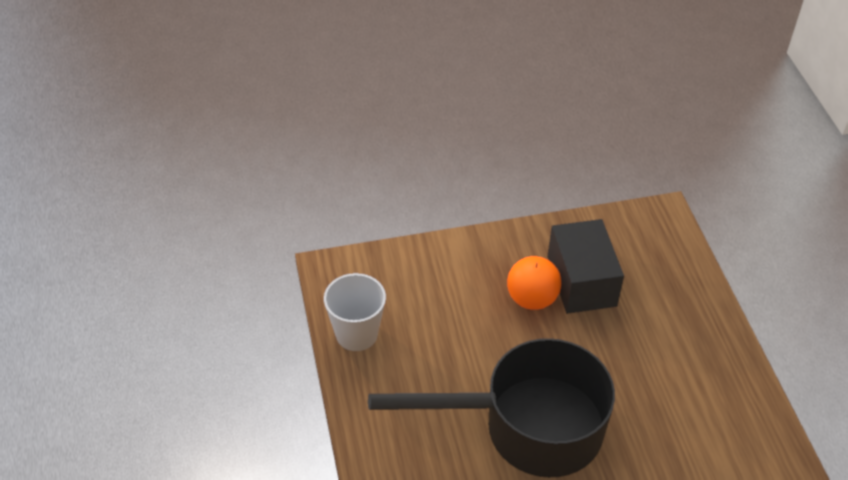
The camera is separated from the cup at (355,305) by 1.71 metres.
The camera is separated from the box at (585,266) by 1.70 metres.
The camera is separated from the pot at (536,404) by 1.62 metres.
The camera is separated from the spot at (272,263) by 2.64 metres.
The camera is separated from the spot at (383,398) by 1.49 metres.
